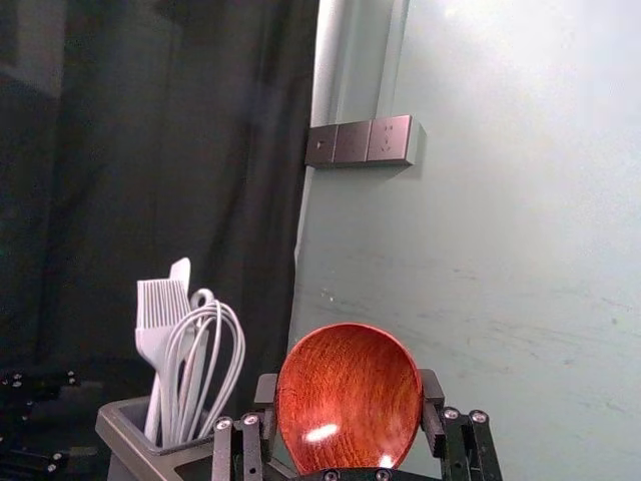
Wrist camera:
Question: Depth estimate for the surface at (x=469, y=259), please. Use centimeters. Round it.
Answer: Approx. 68 centimeters.

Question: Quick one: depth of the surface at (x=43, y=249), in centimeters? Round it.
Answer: Approx. 67 centimeters.

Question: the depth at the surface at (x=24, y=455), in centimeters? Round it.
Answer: Approx. 29 centimeters.

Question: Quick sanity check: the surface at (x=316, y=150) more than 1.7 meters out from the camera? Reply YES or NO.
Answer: NO.

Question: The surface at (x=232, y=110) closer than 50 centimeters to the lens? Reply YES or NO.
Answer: NO.

